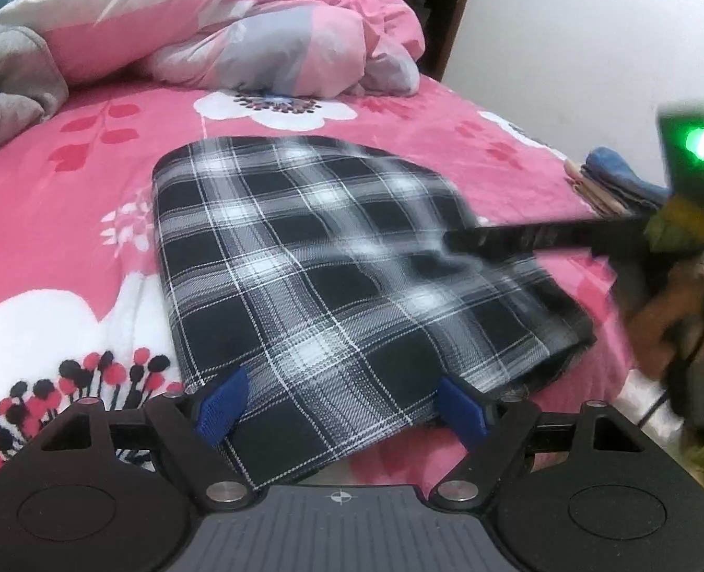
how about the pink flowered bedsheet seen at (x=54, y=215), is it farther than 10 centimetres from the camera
Yep.
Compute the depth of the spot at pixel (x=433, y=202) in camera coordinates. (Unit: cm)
Around 28.2 centimetres.
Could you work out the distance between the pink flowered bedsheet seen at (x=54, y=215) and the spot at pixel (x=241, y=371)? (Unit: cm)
About 22.7 centimetres.
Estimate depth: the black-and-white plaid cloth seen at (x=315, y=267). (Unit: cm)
Roughly 20.5 centimetres from the viewpoint.
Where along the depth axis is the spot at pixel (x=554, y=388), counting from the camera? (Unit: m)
I'd say 0.214 metres.
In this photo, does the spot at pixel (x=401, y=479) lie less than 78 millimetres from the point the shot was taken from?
Nope.
